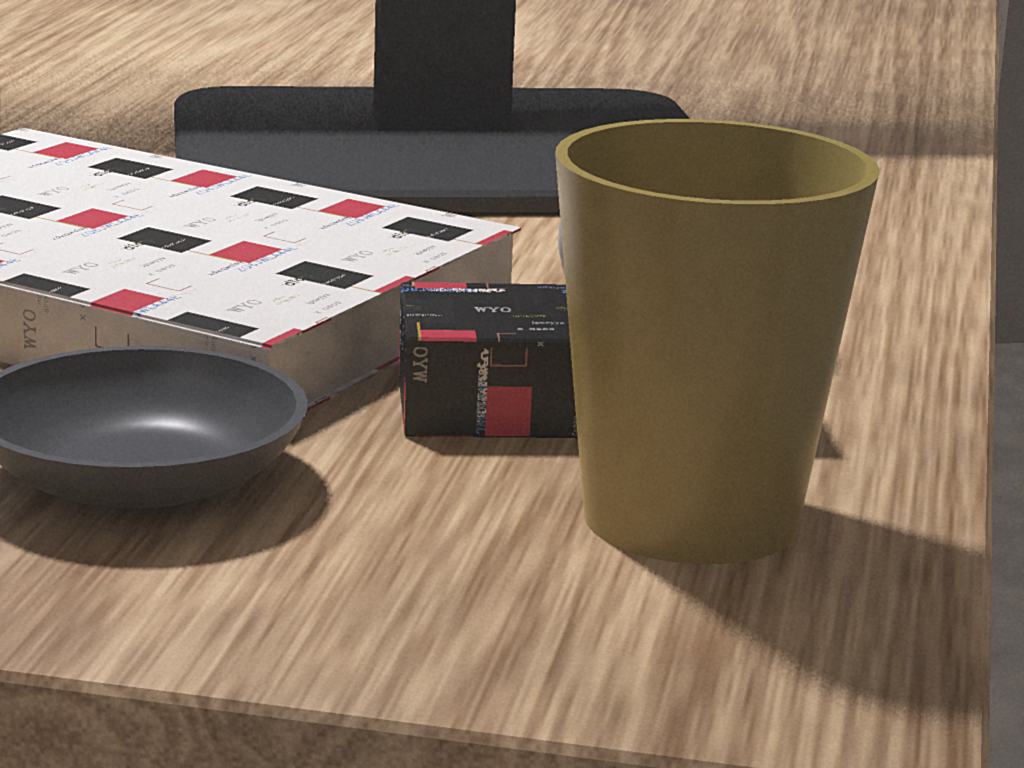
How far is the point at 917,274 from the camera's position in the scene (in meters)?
0.862

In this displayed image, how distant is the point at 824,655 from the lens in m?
0.573

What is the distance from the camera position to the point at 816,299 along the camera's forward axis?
0.594 m

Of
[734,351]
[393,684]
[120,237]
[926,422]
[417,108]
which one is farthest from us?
[417,108]

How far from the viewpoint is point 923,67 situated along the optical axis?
1184mm

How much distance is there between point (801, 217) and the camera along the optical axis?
0.579m

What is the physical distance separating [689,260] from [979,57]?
67.3 cm

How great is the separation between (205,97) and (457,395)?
37.7 centimetres

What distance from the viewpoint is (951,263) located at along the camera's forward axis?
2.876ft

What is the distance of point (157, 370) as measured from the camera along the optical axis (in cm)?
68.9

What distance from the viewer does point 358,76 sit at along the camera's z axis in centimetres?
111.7

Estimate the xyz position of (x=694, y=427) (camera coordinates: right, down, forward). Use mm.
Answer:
(46, 11, 601)

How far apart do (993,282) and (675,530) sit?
28.8 centimetres

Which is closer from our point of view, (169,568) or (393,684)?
(393,684)

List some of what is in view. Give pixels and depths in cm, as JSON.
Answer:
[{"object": "cup", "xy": [705, 325], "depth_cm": 58.8}, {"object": "monitor", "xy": [414, 118], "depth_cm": 98.4}]

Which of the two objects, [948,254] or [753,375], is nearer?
[753,375]

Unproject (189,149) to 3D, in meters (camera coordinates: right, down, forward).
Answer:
(-0.127, -0.092, 0.945)

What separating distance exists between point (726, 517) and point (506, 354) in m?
0.102
